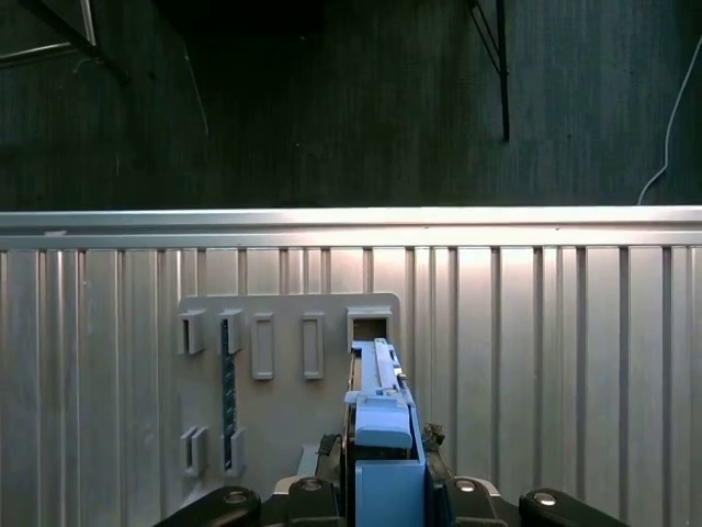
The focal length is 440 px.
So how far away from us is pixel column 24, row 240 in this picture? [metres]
0.41 metres.

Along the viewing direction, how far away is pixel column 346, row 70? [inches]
47 inches.

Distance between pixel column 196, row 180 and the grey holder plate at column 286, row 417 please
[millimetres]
988 millimetres.

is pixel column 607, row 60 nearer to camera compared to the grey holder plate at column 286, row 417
No.

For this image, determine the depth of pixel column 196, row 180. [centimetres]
123 centimetres.

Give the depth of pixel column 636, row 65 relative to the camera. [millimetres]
1164 millimetres.

